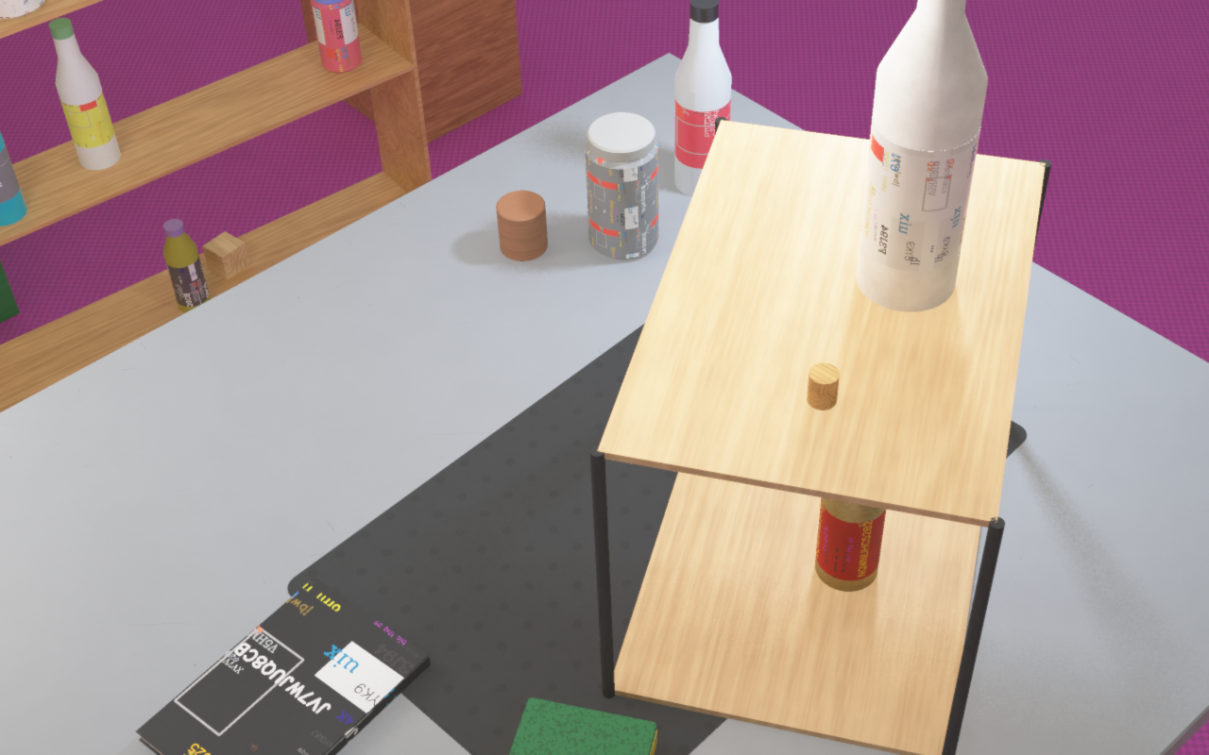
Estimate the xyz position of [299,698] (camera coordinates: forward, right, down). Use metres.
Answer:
(1.342, -0.249, 0.263)

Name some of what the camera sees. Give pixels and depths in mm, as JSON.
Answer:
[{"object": "cylinder", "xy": [823, 386], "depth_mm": 1154}, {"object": "bottle", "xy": [699, 94], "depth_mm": 1726}]

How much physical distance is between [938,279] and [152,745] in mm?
718

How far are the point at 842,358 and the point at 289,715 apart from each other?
53.3cm

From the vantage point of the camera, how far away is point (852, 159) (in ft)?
4.529

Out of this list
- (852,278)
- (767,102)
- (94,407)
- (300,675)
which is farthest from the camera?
(767,102)

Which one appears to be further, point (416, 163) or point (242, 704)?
point (416, 163)

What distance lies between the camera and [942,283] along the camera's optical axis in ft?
4.038

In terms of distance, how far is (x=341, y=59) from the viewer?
8.410 feet

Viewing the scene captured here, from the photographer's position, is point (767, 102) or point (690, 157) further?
point (767, 102)

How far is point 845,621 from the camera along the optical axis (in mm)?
1389

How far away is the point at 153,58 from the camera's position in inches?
147.44

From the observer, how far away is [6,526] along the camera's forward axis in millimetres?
1504

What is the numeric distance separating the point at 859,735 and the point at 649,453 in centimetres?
33.2

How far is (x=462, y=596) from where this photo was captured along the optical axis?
1.429 meters

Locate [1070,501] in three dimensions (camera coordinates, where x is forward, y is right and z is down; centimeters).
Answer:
(148.7, 42.2, 11.3)

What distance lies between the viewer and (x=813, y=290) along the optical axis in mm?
1264

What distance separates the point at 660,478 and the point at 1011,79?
234.9 centimetres
